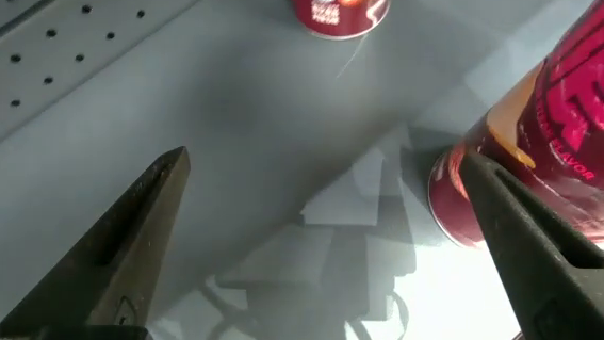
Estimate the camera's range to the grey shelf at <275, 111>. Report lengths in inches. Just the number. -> 8.0
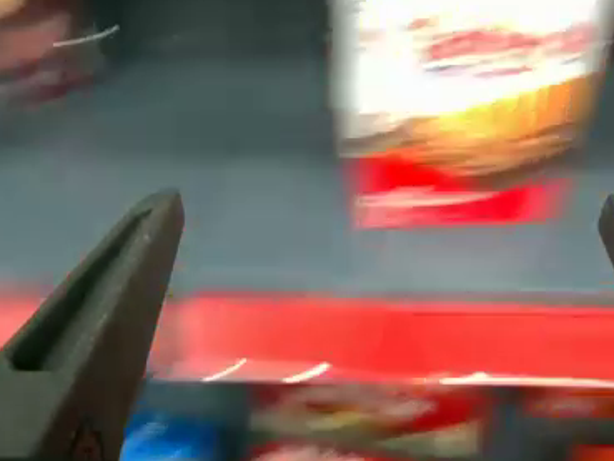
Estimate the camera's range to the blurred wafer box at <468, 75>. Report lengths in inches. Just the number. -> 10.6
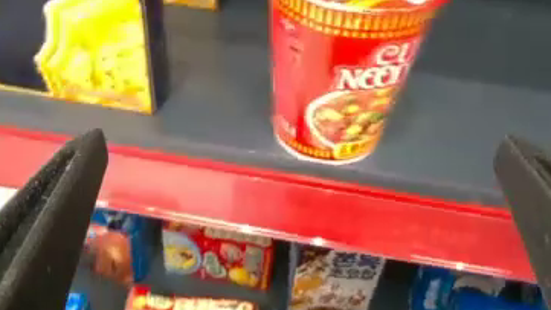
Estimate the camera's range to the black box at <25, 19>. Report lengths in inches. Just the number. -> 10.4
